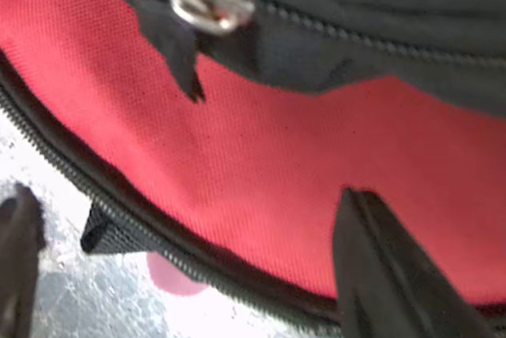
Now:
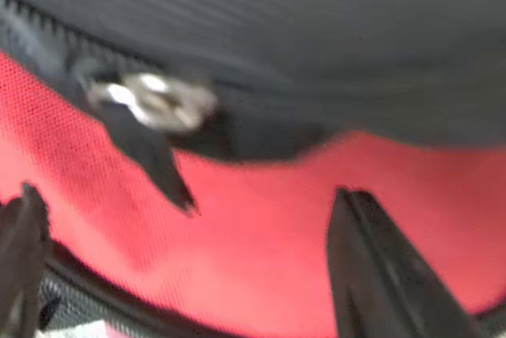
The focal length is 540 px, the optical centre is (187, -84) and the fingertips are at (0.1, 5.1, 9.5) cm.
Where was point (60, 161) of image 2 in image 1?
[120, 86]
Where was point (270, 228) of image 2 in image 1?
[333, 180]
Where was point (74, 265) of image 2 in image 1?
[128, 190]
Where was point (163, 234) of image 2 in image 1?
[222, 171]
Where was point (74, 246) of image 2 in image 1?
[130, 172]
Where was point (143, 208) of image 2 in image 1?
[204, 144]
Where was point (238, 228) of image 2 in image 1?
[301, 176]
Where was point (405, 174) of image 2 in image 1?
[483, 144]
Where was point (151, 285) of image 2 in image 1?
[206, 221]
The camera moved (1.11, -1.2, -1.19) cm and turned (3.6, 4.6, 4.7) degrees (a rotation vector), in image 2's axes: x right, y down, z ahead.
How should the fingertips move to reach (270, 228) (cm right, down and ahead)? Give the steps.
Same point in image 1: (333, 180)
Lens distortion: small
With the camera's turn undone = (333, 180) rotated by (-3.6, -4.6, -4.7) degrees = (314, 206)
Disparity in x = 314 − 270 = 44 px
Pixels from centre = 314 − 187 = 127 px
Depth = (focal length × move right − pixels from centre × move ahead) / disparity = (540 × 1.11 − 127 × (-1.19)) / 44 = (599.4 − (-151.13)) / 44 = 750.53 / 44 = 17.1 cm
Right of the camera ≈ 2.6 cm
Down from the camera ≈ 9.3 cm
Offset = (right, down, depth) − fingertips = (2.6, 9.3, 17.1) − (0.1, 5.1, 9.5) = (2.5, 4.2, 7.6) cm
Between the fingers? no
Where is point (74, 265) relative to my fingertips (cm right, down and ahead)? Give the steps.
Same point in image 1: (128, 190)
Lens distortion: small
With the camera's turn undone = (128, 190) rotated by (-3.6, -4.6, -4.7) degrees = (106, 243)
Disparity in x = 106 − 74 = 32 px
Pixels from centre = 106 − 187 = -81 px
Depth = (focal length × move right − pixels from centre × move ahead) / disparity = (540 × 1.11 − (-81) × (-1.19)) / 32 = (599.4 − 96.39) / 32 = 503.01 / 32 = 15.7 cm
Right of the camera ≈ -3.3 cm
Down from the camera ≈ 9.5 cm
Offset = (right, down, depth) − fingertips = (-3.3, 9.5, 15.7) − (0.1, 5.1, 9.5) = (-3.4, 4.4, 6.2) cm
Between the fingers? no
